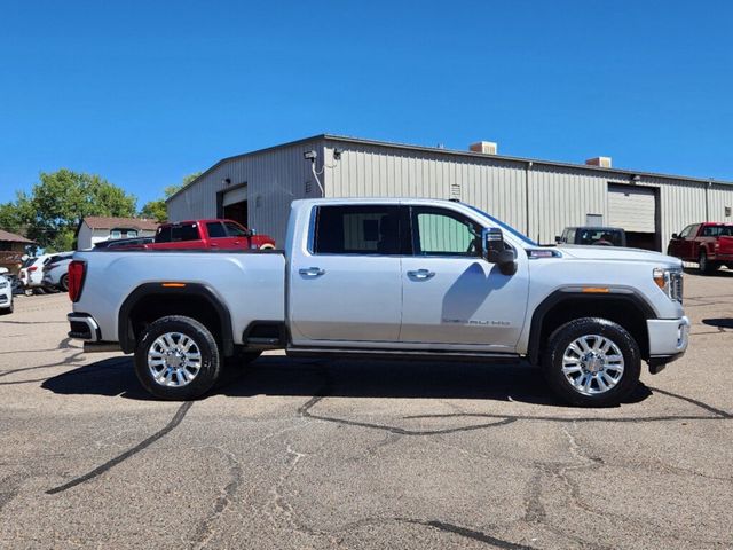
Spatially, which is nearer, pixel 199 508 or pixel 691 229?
pixel 199 508

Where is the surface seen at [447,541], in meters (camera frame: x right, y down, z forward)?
(0.41, 1.34, 3.07)

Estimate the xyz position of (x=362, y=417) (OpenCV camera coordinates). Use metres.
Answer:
(-0.04, 1.25, 5.33)

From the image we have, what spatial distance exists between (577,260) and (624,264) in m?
0.42

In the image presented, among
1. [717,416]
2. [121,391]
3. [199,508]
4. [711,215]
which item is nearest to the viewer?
[199,508]

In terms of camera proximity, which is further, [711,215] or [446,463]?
[711,215]

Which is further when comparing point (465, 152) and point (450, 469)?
point (465, 152)

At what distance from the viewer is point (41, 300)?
19.9 m

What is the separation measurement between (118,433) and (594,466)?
362cm

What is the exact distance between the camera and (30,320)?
46.3 feet

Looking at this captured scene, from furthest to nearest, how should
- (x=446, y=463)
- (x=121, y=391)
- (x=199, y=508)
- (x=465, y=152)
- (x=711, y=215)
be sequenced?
(x=711, y=215), (x=465, y=152), (x=121, y=391), (x=446, y=463), (x=199, y=508)

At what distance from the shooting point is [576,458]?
4258 mm

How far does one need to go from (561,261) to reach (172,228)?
14.1 m

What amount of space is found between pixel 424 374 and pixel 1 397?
4.55 meters

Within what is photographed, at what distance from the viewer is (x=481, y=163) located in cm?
2377

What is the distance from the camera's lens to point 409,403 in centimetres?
582

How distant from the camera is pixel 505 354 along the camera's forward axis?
5.73 meters

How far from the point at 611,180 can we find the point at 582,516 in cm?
2659

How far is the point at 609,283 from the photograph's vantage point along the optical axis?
219 inches

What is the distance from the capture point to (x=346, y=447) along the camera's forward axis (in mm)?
4527

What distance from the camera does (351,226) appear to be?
235 inches

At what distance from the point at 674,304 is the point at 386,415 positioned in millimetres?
2821

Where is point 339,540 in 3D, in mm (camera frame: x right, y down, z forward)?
(-136, 1343, 3088)
